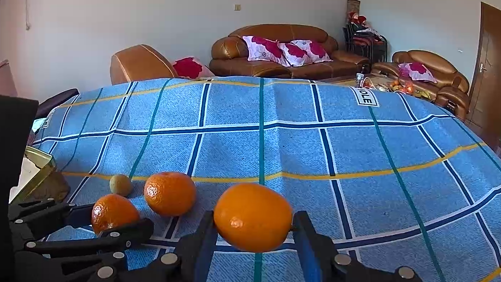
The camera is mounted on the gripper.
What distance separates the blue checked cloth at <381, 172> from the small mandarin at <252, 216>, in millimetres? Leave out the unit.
181
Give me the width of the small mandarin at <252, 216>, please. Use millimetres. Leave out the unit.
38
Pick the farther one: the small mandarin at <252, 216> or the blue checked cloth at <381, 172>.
blue checked cloth
